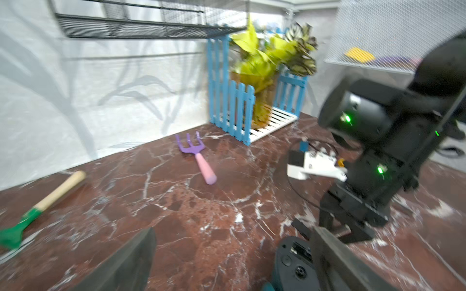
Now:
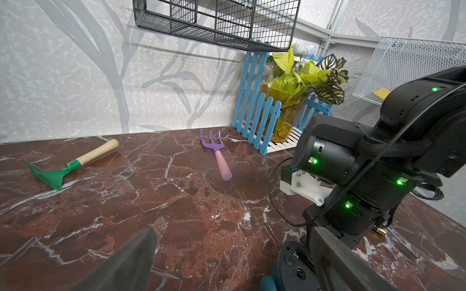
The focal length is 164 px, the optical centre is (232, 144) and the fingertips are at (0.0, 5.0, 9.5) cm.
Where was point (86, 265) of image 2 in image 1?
out of view
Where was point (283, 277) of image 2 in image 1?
[283, 282]
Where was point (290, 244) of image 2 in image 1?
[286, 241]
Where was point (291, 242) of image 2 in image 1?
[287, 238]
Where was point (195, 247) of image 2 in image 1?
[187, 269]
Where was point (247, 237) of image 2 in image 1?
[242, 240]
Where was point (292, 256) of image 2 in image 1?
[289, 255]
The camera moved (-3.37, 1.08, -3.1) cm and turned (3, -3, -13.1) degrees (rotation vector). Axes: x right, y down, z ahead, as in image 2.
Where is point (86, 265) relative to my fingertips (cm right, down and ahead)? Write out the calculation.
Same point in image 1: out of view, so can't triangulate
Depth by eye ≈ 22.3 cm
Right of the camera ≈ -19.9 cm
Down from the camera ≈ 15.6 cm
From the fingertips = (right, down, depth) − fingertips = (-19.9, 15.6, 22.3) − (0.0, 5.0, 9.5) = (-19.9, 10.6, 12.8) cm
Between the fingers? no
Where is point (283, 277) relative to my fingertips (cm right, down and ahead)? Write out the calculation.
Same point in image 1: (283, 282)
Lens distortion: small
Corrected for the turn = (283, 282) rotated by (-3, 3, 13.1) degrees = (259, 309)
Parallax in y = 309 − 277 = 32 px
Pixels from centre = 309 − 144 = 165 px
Depth = (focal length × move down − pixels from centre × move ahead) / parallax = (164 × 1.08 − 165 × (-3.1)) / 32 = (177.12 − (-511.5)) / 32 = 688.62 / 32 = 21.5 cm
Right of the camera ≈ 6.8 cm
Down from the camera ≈ 16.4 cm
From the fingertips = (right, down, depth) − fingertips = (6.8, 16.4, 21.5) − (0.0, 5.0, 9.5) = (6.8, 11.4, 12.0) cm
Between the fingers? no
